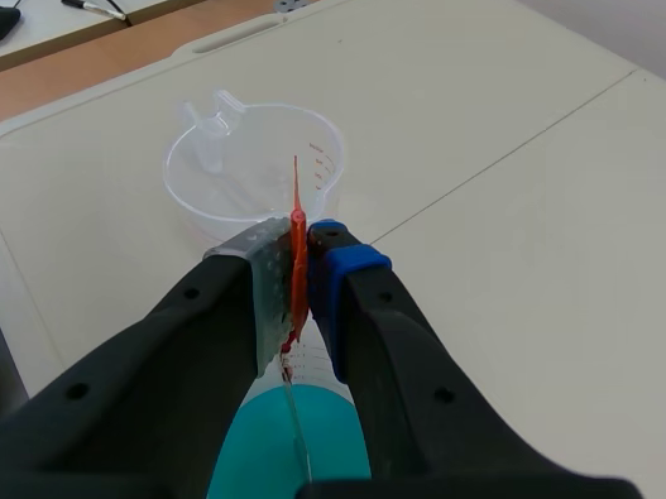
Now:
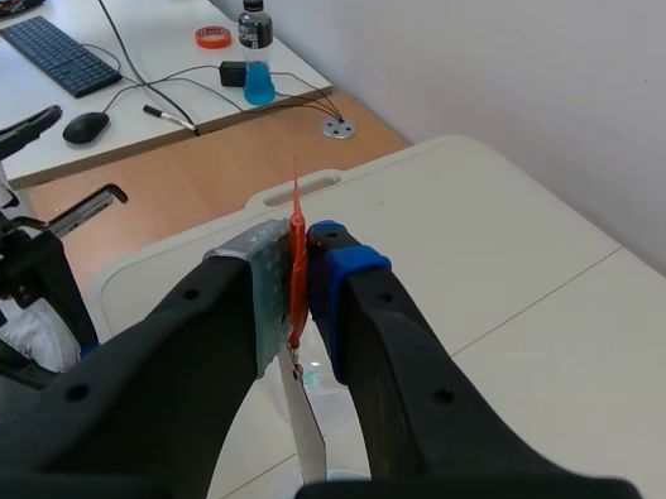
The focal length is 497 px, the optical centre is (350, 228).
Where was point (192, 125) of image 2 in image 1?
[122, 14]
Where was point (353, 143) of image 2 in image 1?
hidden
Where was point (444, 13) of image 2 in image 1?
out of view
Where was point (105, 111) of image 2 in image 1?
[16, 6]
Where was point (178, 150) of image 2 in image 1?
[108, 43]
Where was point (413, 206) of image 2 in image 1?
[379, 42]
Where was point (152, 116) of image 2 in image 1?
[72, 8]
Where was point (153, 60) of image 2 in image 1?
out of view
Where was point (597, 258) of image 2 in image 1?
[608, 82]
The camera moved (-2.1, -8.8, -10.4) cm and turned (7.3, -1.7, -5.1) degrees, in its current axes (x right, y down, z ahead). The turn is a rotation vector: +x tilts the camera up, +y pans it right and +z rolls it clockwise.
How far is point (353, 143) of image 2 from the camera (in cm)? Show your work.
Match in image 1: hidden, so can't triangulate
Depth by eye ≈ 106.4 cm
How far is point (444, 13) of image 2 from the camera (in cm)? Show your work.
Match in image 1: out of view, so can't triangulate
Depth by eye ≈ 84.9 cm
